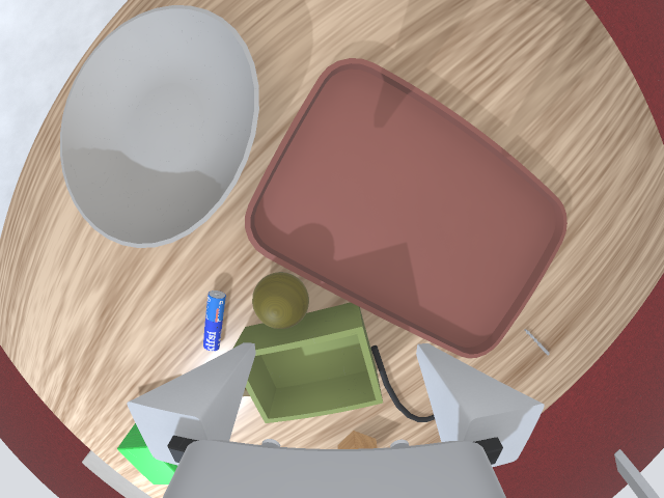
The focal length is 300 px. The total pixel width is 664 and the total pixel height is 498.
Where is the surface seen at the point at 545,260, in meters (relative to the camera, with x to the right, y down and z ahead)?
(0.176, 0.010, 0.208)

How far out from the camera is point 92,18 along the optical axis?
24.1 centimetres

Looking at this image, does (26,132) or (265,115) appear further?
(26,132)

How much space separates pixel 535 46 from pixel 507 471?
74.69 inches

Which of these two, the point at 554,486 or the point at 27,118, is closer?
the point at 27,118

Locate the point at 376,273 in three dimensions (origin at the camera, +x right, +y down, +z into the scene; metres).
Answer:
(0.032, 0.018, 0.219)

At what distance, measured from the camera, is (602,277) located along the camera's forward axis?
0.728ft

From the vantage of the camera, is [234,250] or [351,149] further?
[234,250]

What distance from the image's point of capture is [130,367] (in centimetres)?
25.0

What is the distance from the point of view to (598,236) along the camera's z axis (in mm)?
212

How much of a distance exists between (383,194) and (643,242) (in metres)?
0.318

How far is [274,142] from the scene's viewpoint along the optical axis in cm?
20.1

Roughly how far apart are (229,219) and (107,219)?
99 mm

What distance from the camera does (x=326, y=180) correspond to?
8.04 inches

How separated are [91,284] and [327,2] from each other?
0.323 meters

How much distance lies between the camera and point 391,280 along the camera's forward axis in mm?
220

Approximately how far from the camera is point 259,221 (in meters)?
0.211

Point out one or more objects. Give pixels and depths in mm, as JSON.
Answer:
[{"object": "tray", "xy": [312, 367], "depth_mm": 239}, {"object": "bowl", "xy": [159, 126], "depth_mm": 194}, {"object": "battery", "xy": [214, 320], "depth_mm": 218}, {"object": "ball", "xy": [280, 300], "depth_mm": 187}]
